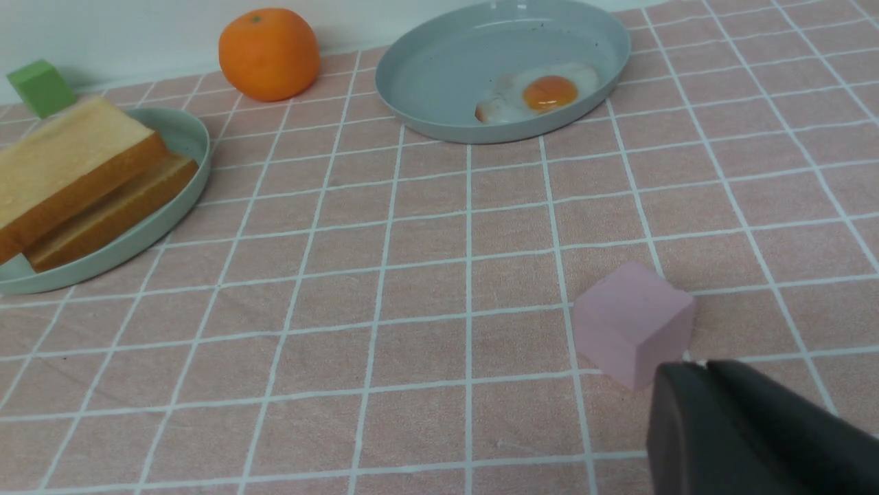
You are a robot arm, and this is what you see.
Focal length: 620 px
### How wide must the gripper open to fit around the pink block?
4.9 cm

